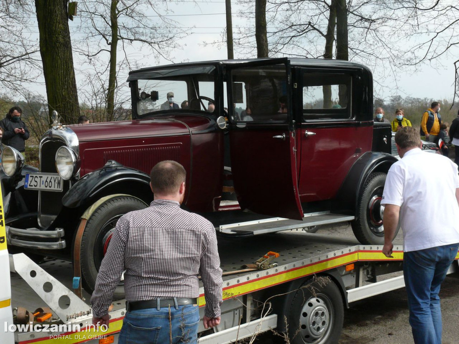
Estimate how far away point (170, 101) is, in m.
5.117
